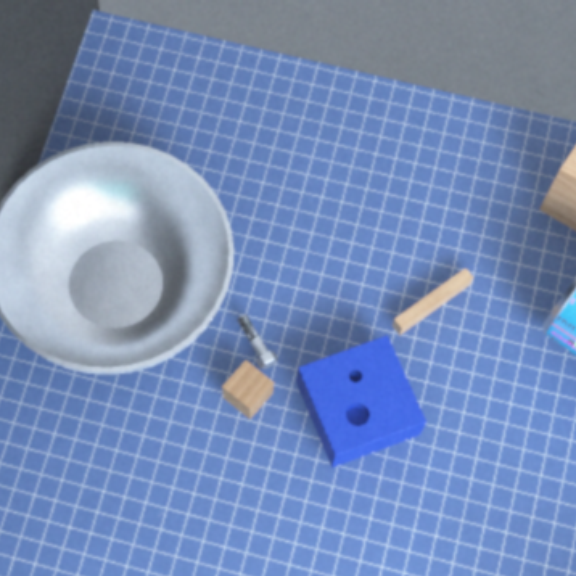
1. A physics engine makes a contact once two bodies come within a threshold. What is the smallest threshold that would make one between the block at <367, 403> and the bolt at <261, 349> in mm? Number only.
18
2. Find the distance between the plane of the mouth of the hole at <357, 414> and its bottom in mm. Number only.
9
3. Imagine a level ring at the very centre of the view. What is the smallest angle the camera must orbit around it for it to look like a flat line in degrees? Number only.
67
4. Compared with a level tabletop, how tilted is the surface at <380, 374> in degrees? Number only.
0
